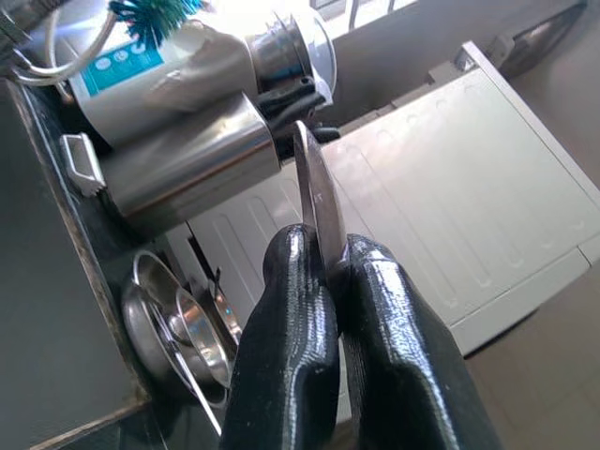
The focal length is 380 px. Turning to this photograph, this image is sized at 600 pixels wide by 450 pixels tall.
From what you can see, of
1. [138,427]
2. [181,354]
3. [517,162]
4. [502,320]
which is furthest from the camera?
[517,162]

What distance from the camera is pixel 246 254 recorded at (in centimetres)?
78.6

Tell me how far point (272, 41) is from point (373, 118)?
423 millimetres

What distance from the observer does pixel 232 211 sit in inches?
31.97

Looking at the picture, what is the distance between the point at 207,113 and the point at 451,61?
69.1 cm

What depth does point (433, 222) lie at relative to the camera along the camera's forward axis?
0.82m

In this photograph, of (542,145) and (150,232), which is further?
(542,145)

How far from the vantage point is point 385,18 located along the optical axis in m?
0.74

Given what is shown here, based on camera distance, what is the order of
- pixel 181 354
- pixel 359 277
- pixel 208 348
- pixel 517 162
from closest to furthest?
pixel 359 277, pixel 181 354, pixel 208 348, pixel 517 162

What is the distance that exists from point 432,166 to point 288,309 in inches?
33.96

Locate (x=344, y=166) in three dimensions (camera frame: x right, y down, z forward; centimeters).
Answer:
(9.8, -13.5, 84.9)

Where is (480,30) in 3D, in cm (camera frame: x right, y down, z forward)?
(43.7, -47.8, 90.6)

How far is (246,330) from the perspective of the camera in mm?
66

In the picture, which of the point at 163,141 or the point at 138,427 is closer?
the point at 138,427

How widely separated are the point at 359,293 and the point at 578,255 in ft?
3.15

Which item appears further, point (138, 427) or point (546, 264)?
point (546, 264)

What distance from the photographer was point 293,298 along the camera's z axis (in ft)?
0.21

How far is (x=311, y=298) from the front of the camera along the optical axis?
0.07m

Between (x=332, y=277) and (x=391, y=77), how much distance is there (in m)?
0.91

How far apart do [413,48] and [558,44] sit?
24.85 inches

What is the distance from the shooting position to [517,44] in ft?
3.37

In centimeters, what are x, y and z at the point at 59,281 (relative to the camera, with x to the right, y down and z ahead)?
(-22.4, 5.1, 34.8)

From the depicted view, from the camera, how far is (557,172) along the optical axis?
2.847 ft
